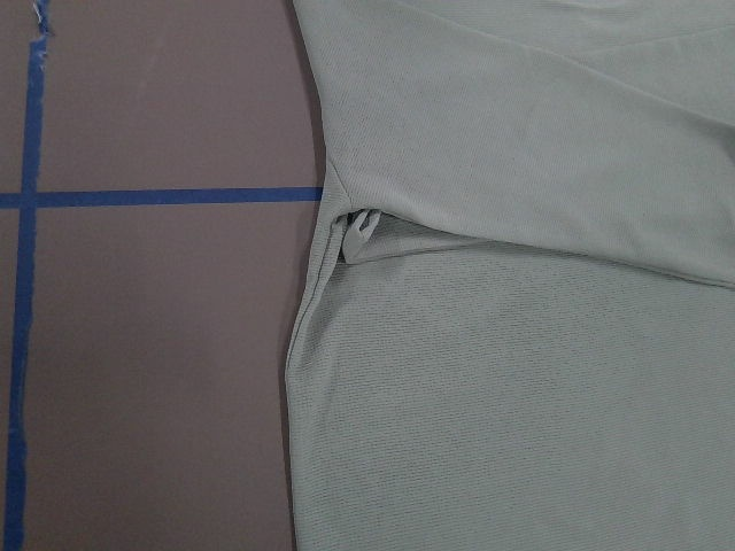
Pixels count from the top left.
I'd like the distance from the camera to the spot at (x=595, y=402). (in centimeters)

Estimated at 36.1 cm.

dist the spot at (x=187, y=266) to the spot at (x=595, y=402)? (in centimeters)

Estimated: 28.3 cm.

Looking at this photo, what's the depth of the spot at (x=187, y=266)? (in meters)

I'd say 0.335 m.

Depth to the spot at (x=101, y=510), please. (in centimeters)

Depth: 29.4 cm.

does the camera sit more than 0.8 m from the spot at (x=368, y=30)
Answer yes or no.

no

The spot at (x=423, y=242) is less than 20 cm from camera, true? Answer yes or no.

no

